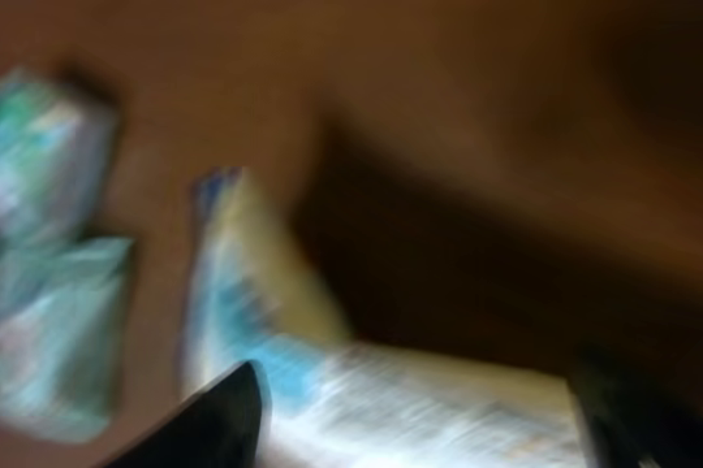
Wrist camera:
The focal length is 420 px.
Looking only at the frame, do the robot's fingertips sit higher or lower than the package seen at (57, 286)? lower
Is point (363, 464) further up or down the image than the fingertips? down
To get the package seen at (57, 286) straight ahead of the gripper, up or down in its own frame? down
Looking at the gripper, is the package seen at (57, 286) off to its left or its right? left
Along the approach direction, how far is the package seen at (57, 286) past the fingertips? 4.6 in
